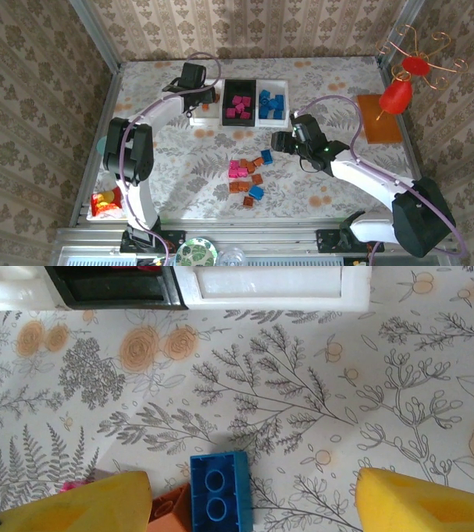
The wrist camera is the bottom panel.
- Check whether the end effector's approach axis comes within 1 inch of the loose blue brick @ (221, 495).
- no
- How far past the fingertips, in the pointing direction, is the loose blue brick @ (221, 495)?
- 6.5 centimeters
